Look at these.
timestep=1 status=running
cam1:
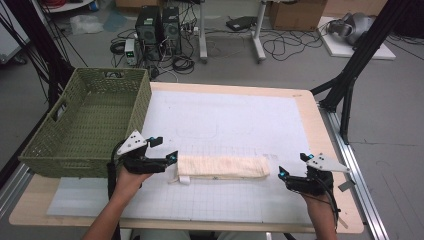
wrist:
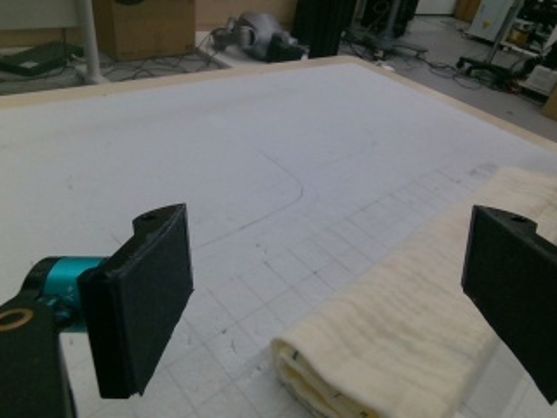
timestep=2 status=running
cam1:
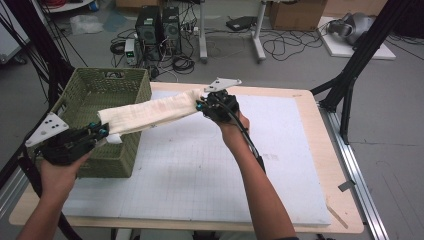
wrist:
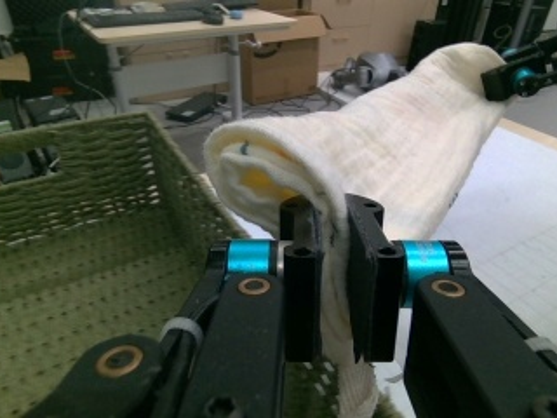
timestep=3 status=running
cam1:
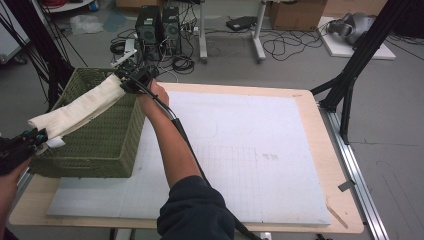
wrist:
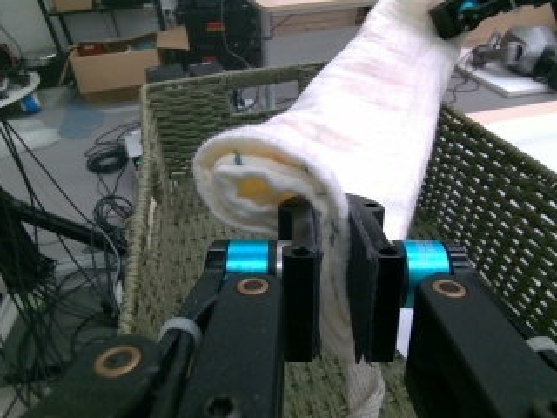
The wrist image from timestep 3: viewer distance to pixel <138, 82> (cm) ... 236.2
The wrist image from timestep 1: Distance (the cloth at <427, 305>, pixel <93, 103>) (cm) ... 33.9
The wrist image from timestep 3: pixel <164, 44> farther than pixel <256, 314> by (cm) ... 230.0
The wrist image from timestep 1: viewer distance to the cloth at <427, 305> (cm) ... 18.9
